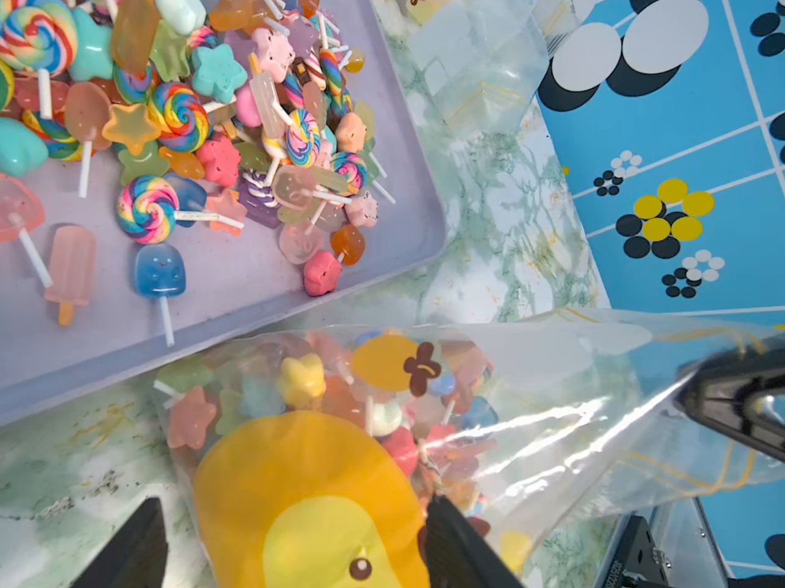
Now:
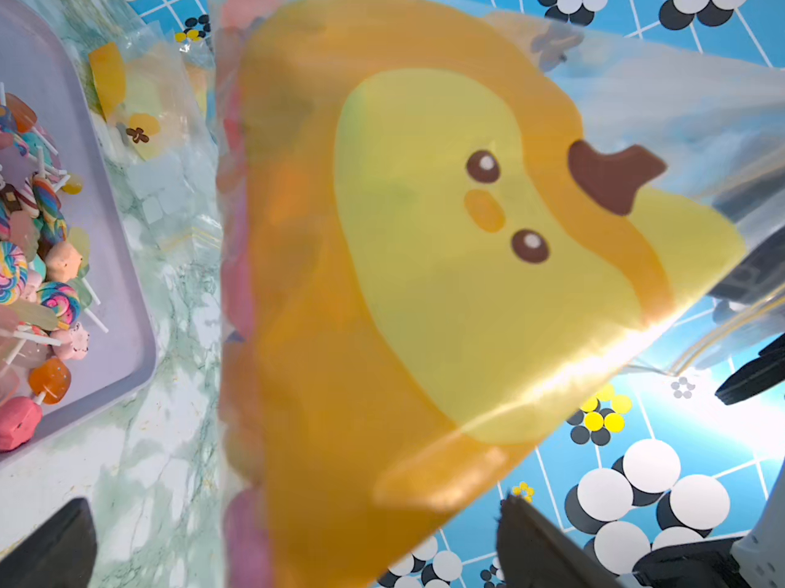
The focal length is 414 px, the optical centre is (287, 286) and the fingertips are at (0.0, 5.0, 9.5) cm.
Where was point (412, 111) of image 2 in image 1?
out of view
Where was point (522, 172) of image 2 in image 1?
out of view
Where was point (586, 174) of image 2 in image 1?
out of view
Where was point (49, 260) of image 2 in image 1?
[338, 133]
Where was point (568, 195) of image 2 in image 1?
out of view
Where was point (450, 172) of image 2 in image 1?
out of view
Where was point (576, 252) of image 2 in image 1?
out of view
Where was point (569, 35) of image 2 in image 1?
out of view
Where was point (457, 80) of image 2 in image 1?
out of view
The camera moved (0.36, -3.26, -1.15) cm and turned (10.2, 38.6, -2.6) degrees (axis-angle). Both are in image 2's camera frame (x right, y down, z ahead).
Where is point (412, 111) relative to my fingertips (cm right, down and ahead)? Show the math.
Same point in image 1: out of view, so can't triangulate
Depth ≈ 10.1 cm
Right of the camera ≈ 3.0 cm
Down from the camera ≈ -4.0 cm
From the fingertips = (right, down, depth) - fingertips = (3.0, -4.0, 10.1) - (0.0, 5.0, 9.5) = (3.0, -9.0, 0.6) cm
Between the fingers? no
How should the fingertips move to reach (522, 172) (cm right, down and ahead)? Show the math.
Same point in image 1: out of view, so can't triangulate
Depth ≈ 10.0 cm
Right of the camera ≈ 5.6 cm
Down from the camera ≈ -2.5 cm
From the fingertips = (right, down, depth) - fingertips = (5.6, -2.5, 10.0) - (0.0, 5.0, 9.5) = (5.6, -7.5, 0.5) cm
Between the fingers? no
